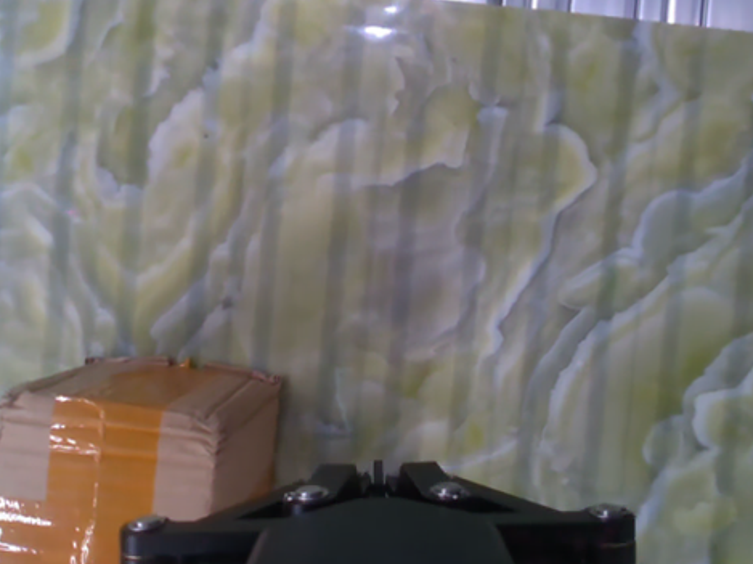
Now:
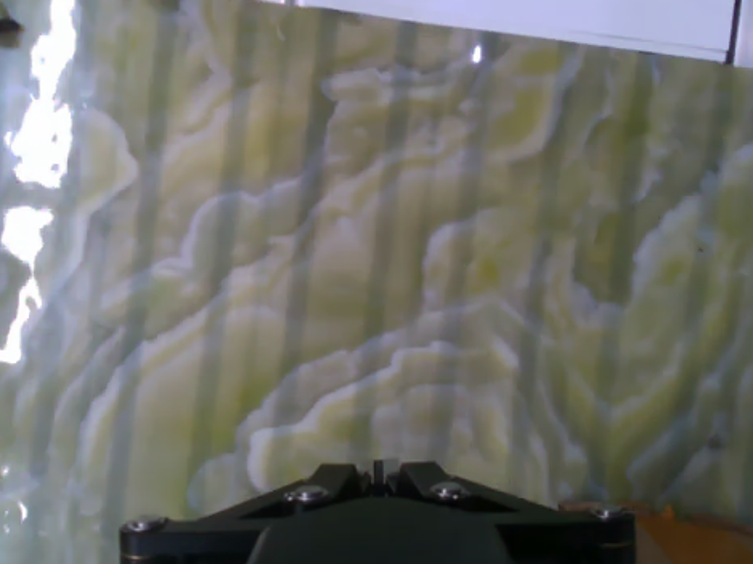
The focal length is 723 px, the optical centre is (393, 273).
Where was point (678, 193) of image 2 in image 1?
[184, 88]
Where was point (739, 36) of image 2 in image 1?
out of view
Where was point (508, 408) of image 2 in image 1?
[45, 280]
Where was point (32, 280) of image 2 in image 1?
out of view
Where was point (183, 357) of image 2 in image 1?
out of view
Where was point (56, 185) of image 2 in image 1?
out of view
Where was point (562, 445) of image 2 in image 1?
[93, 310]
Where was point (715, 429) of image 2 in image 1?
[227, 291]
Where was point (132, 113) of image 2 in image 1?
out of view
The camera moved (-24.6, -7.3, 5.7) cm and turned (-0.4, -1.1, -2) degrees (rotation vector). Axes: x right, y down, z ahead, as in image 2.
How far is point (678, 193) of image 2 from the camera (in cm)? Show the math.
In image 1: (184, 88)
Lens distortion: small
Without the rotation = (184, 88) rotated by (0.4, 1.1, 2) degrees = (205, 77)
Parallax in x = 205 - 678 = -473 px
Pixels from centre = 205 - 393 = -188 px
Depth = (focal length * move right - pixels from centre * move ahead) / parallax = (723 * (-24.6) - (-188) * 5.7) / (-473) = (-17785.8 - (-1071.6)) / (-473) = -16714.2 / (-473) = 35.3 cm
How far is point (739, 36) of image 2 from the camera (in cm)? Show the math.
In image 1: out of view, so can't triangulate
Estimated depth ≈ 35.5 cm
